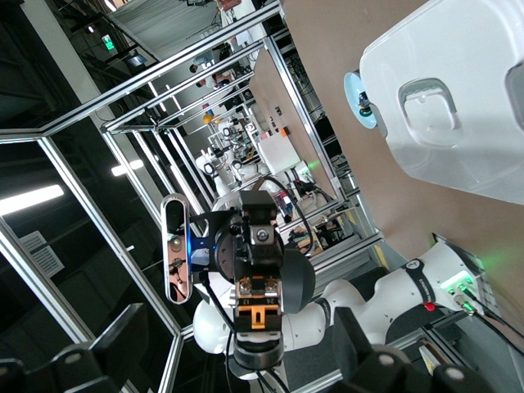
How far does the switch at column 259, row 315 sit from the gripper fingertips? 16 centimetres
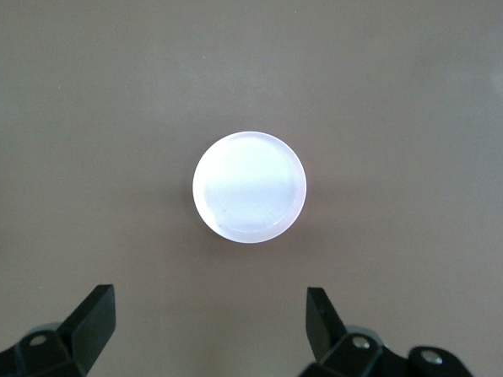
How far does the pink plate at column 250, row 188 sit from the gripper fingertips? 38 centimetres
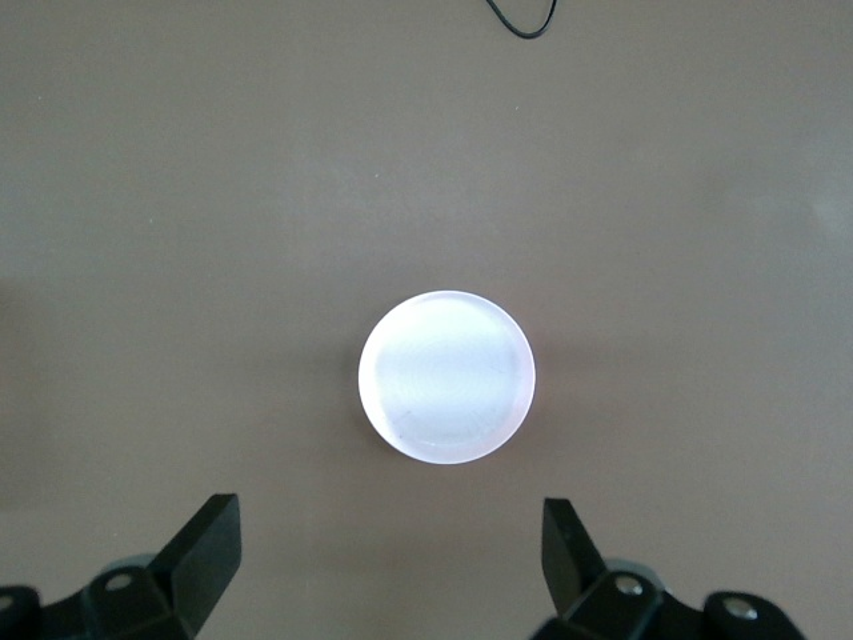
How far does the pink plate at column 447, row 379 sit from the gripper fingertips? 39 centimetres
